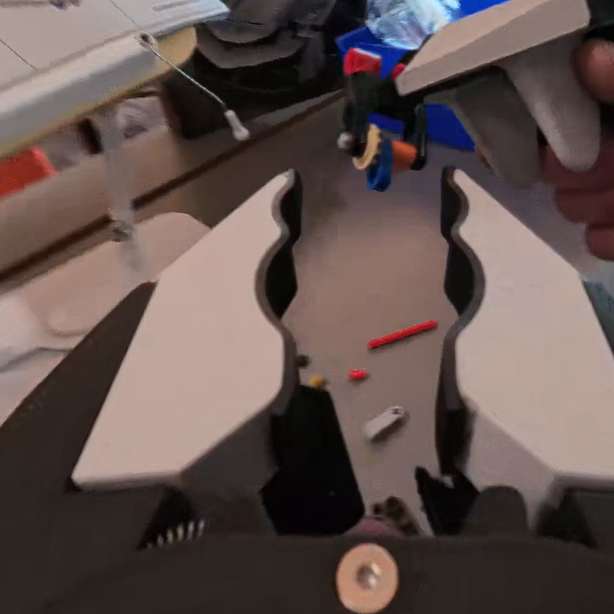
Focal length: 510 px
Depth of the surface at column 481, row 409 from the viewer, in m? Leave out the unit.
0.070
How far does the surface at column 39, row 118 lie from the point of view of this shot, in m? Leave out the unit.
0.292
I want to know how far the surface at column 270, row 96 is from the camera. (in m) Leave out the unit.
0.638
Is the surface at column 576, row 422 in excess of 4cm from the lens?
Yes
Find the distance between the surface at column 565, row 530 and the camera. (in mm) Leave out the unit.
63
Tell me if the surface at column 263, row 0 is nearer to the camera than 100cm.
Yes
